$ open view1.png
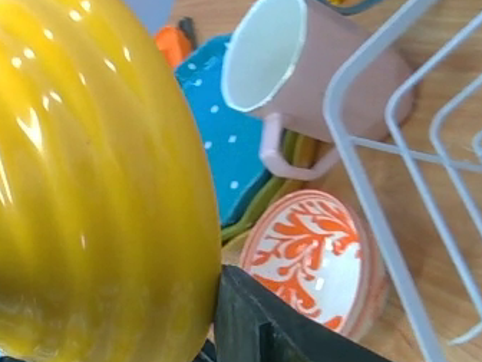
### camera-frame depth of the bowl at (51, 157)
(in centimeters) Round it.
It's about 12 centimeters away.

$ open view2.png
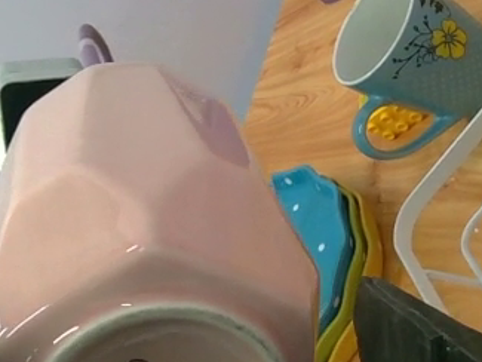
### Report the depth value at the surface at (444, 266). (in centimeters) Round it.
Close to 45 centimeters.

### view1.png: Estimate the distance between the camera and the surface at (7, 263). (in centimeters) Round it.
12 centimeters.

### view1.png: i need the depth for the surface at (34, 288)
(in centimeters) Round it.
Depth: 12 centimeters.

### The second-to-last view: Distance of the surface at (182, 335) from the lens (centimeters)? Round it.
Maybe 14 centimeters.

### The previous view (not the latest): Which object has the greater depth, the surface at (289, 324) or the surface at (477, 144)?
The surface at (477, 144).

